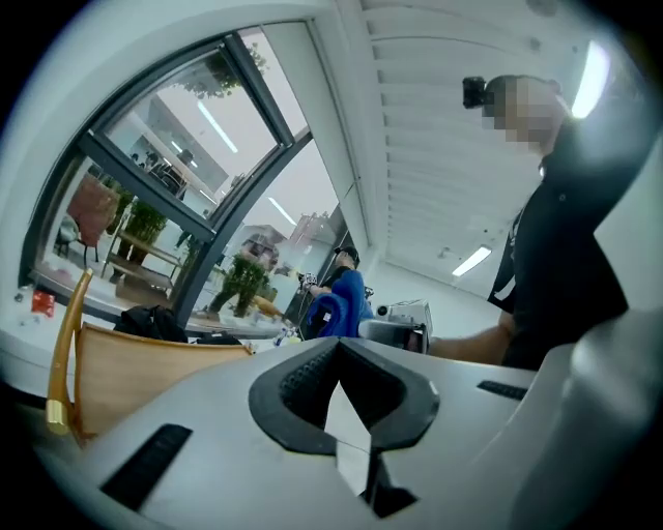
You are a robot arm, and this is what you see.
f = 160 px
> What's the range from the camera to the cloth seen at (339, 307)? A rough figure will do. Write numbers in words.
Fifteen centimetres
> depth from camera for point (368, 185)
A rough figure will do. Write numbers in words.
One hundred ninety-three centimetres
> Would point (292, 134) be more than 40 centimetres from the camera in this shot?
Yep
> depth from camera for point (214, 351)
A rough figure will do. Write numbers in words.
Forty-seven centimetres
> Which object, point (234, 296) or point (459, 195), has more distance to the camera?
Point (459, 195)
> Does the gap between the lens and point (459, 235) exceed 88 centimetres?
Yep
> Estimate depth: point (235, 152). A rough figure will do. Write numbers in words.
Seventy-two centimetres
